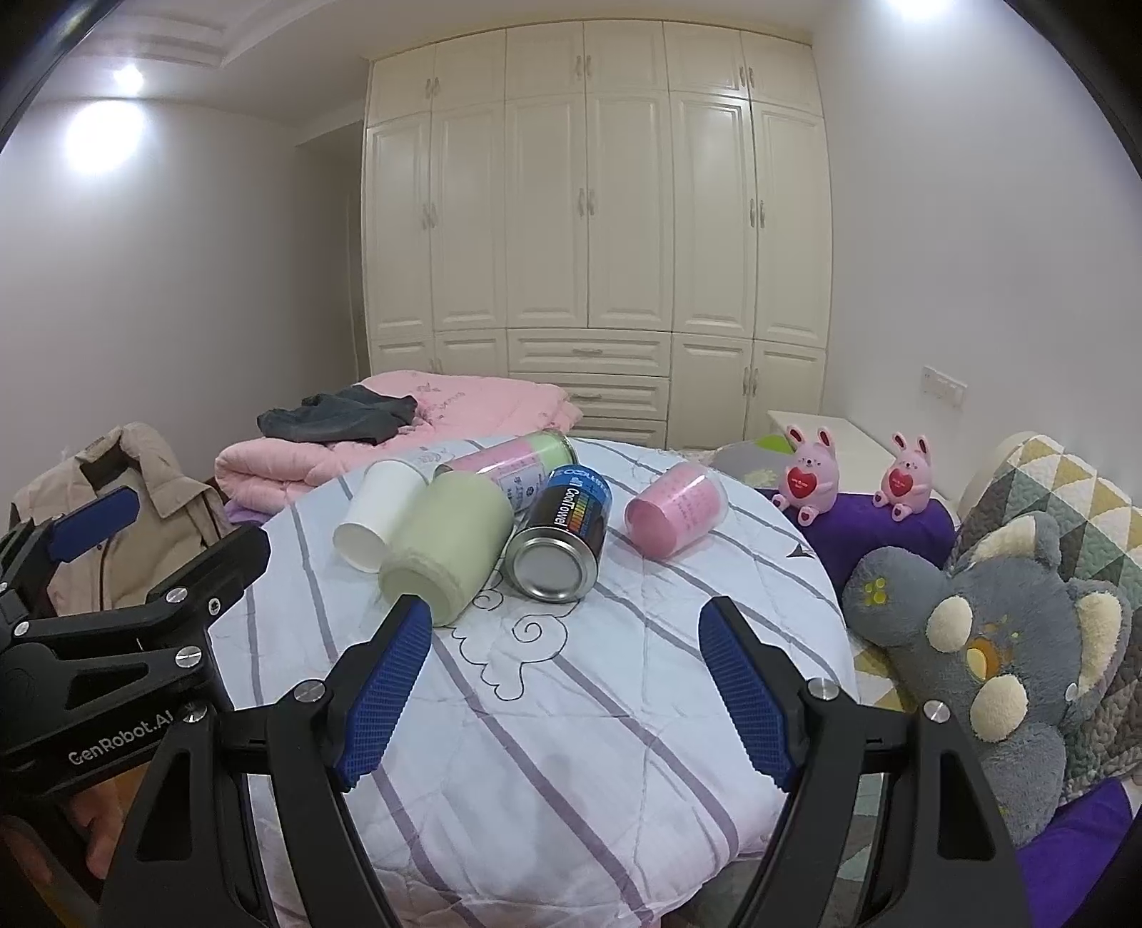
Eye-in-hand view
Prompt: Suppose the photo fades out column by column, beginning on the right. Is the white paper cup at pixel (390,487) gone before the middle of the picture?
Response: No.

Prompt: If this photo were mirrored left-to-right, would the white paper cup at pixel (390,487) then appear to the left of the pink cup at pixel (684,504)?
Response: No.

